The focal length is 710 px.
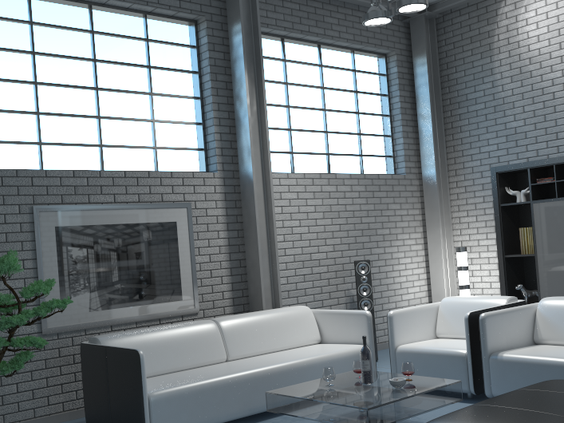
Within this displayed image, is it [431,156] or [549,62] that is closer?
[549,62]

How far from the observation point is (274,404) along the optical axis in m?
4.66

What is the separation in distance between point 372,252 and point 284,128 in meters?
1.75

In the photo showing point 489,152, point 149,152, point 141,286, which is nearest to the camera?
point 141,286

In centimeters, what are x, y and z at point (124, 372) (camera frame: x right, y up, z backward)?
(-104, -106, -459)

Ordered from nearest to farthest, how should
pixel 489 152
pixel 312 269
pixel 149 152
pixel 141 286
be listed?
pixel 141 286 → pixel 149 152 → pixel 312 269 → pixel 489 152

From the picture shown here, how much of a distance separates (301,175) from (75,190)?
8.35 ft

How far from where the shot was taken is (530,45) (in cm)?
790

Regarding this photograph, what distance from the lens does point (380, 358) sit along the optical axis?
7411 millimetres

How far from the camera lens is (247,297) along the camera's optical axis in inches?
269

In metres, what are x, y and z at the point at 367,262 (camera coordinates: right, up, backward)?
(0.87, -0.53, -7.27)

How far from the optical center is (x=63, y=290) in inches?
220

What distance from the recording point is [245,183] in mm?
6701

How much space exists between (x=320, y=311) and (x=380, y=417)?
7.64ft

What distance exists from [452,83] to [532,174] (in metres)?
1.83

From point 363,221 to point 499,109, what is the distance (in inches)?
79.4

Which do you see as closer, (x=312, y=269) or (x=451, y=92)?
(x=312, y=269)

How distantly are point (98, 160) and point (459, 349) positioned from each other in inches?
133

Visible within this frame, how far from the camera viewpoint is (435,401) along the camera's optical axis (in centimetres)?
437

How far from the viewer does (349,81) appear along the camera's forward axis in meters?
8.35

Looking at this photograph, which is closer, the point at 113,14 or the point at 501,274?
the point at 113,14

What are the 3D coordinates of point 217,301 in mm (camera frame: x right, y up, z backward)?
(-605, -841, -6579)

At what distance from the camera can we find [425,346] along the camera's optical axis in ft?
18.2
